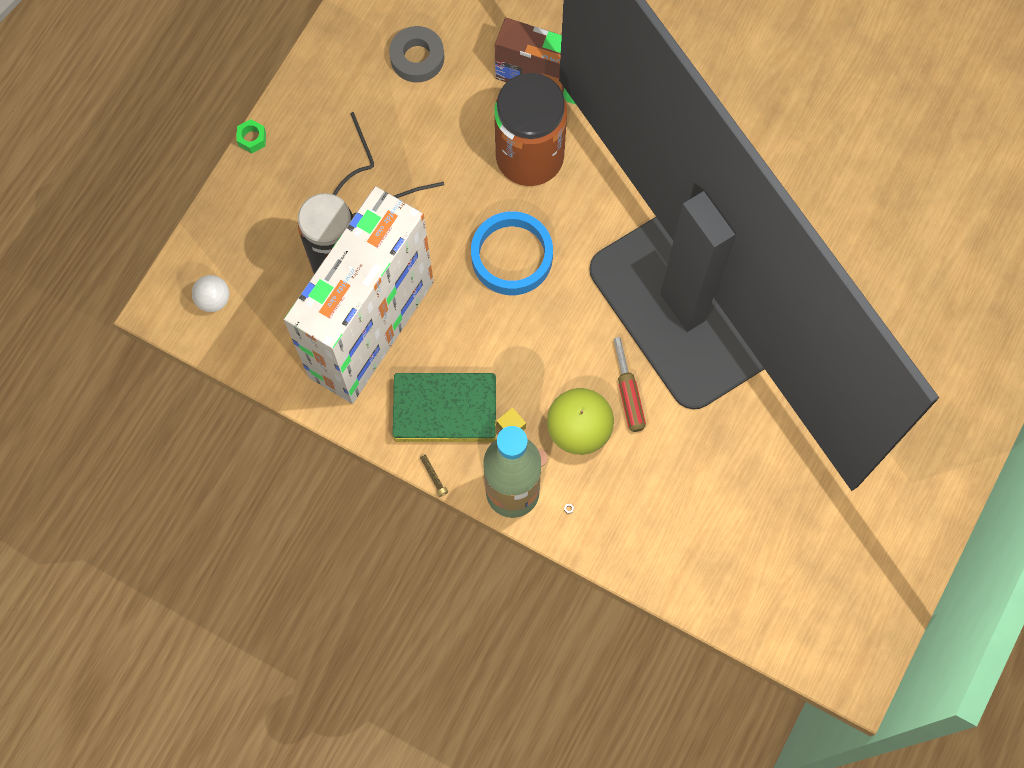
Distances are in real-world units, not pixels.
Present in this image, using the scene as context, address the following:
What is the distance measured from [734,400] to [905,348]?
8.16 inches

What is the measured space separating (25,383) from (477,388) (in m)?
1.098

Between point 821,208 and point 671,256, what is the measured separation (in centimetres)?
26.1

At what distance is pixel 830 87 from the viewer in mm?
1967

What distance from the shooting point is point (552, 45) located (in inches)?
74.17

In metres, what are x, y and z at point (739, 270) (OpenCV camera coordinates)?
(0.232, -0.116, 1.670)

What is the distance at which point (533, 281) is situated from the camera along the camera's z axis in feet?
6.147

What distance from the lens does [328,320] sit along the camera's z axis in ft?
5.457

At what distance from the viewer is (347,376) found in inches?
69.66

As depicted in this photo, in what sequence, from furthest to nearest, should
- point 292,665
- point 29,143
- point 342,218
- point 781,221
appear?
point 29,143 → point 292,665 → point 342,218 → point 781,221

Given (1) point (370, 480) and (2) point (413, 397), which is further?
(1) point (370, 480)

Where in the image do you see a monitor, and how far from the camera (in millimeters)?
(728, 251), 1658 millimeters

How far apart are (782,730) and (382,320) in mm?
1077

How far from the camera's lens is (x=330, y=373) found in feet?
5.817

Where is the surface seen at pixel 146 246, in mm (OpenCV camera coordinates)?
(-604, -227, 2708)

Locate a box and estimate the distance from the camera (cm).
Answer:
(362, 295), 167.1 cm

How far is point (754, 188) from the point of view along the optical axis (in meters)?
1.502

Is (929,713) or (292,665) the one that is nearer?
(929,713)

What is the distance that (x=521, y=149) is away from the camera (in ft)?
6.004
